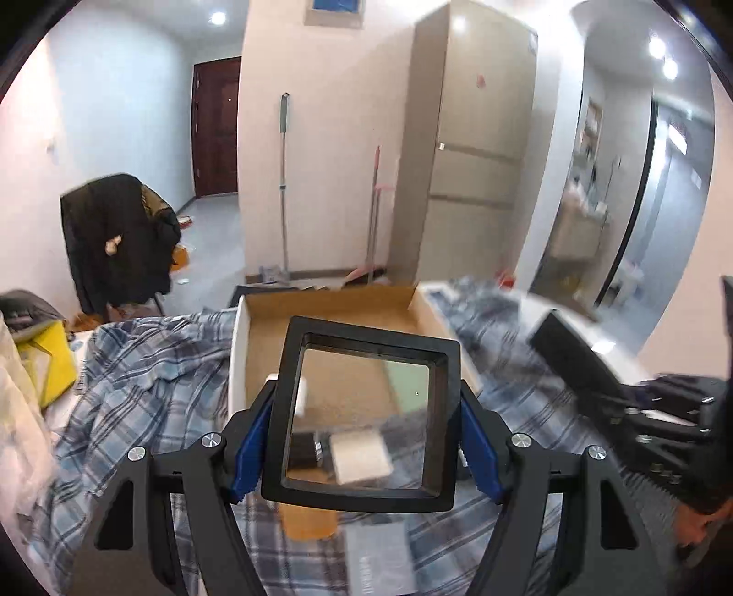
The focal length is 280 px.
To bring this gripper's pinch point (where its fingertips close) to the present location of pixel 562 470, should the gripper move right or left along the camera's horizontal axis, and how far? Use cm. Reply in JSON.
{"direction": "right", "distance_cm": 5.7}

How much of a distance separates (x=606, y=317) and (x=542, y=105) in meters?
1.950

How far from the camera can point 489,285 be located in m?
0.458

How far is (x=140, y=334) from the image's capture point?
28.4 centimetres

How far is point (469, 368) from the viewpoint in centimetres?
28.0

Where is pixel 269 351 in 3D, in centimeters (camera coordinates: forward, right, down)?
(31.7, -11.4, 5.0)

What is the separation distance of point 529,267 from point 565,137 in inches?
36.63

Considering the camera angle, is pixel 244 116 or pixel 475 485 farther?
pixel 244 116

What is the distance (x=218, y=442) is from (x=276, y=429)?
0.022 metres

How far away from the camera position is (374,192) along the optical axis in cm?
136.7

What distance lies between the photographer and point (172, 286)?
1656mm

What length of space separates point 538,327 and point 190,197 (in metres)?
4.391

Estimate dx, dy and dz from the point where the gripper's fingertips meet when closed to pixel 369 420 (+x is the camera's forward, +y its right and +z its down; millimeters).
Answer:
(103, 3, 62)

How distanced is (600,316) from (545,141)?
170.2 centimetres

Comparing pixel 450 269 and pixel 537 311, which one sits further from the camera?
pixel 450 269

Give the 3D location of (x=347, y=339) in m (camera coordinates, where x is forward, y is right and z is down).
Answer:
(0.105, -0.007, 0.011)

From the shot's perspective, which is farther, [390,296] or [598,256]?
[598,256]

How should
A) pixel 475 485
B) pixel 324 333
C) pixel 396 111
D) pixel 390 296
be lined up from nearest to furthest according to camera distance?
pixel 324 333 < pixel 475 485 < pixel 390 296 < pixel 396 111

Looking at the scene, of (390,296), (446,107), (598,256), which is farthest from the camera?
(598,256)

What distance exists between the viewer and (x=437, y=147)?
41.59 inches

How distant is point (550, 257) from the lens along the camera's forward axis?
66.75 inches

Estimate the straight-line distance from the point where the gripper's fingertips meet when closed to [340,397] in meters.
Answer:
0.164

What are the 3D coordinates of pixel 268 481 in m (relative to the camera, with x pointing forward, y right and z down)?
(0.075, -0.032, 0.056)

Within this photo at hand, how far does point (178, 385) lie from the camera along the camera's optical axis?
0.260 metres

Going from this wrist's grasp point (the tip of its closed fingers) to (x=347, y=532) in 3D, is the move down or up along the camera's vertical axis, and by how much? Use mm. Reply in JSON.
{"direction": "down", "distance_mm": 130}

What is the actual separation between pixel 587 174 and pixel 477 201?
1723 millimetres

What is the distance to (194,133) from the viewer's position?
2889mm
